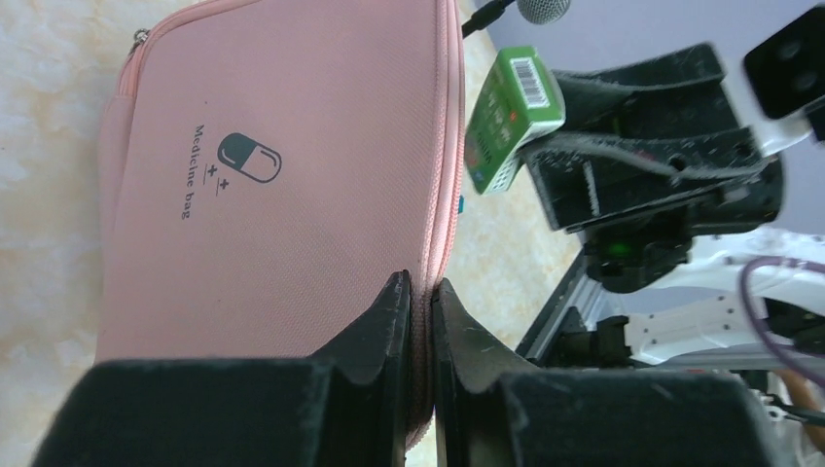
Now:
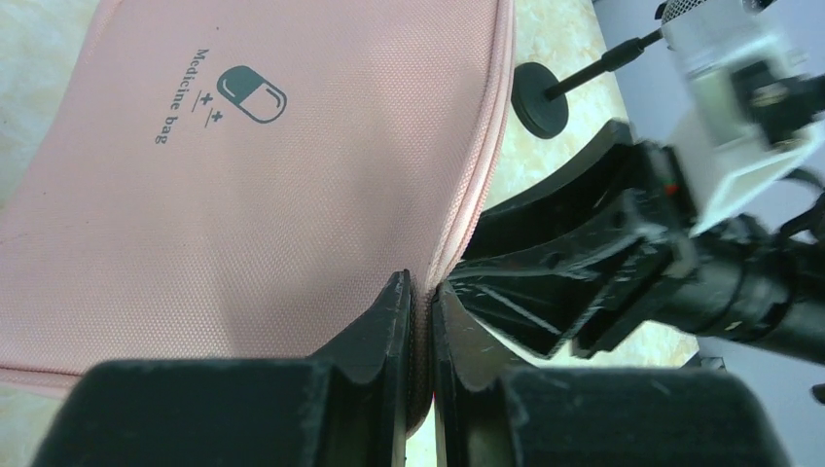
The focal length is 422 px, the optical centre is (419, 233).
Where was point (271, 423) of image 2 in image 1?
on the gripper
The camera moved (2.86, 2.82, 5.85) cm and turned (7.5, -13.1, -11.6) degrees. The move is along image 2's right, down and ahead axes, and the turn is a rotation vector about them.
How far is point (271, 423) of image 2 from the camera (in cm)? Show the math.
Match in image 1: it moves with the camera, so can't triangulate
Depth: about 3.1 cm
